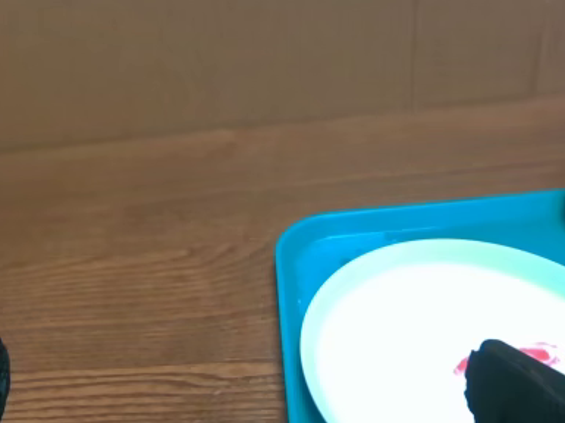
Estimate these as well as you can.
Operator: Would a leftward move of the gripper carry it away from the tray @ (536,222)? Answer yes or no.
Robot: yes
Operator: If the gripper moves 60 centimeters forward, will its fingertips overshoot the tray @ (536,222)? Answer yes or no.
Robot: yes
